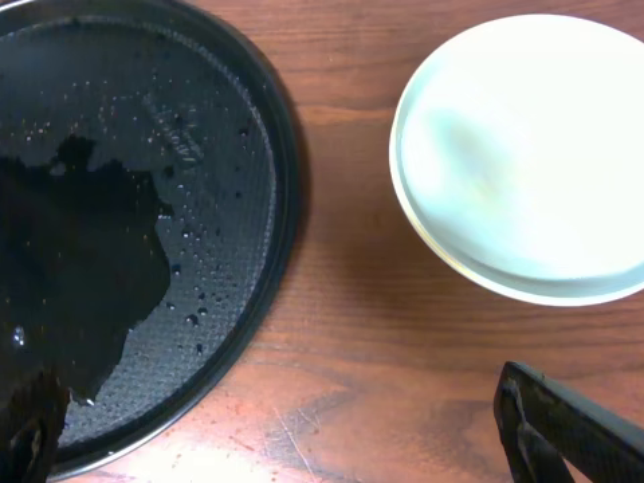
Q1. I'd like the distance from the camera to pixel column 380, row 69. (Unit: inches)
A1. 12.9 inches, roughly.

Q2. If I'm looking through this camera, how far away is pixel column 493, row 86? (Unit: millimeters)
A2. The depth is 310 millimeters.

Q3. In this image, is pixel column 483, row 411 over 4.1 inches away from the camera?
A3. Yes

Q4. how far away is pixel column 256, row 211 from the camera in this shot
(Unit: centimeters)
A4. It's 29.0 centimeters away.

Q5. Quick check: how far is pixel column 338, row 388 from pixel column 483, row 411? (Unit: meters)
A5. Somewhere around 0.083 meters.

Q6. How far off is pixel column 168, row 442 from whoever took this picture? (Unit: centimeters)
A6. 24.8 centimeters from the camera.

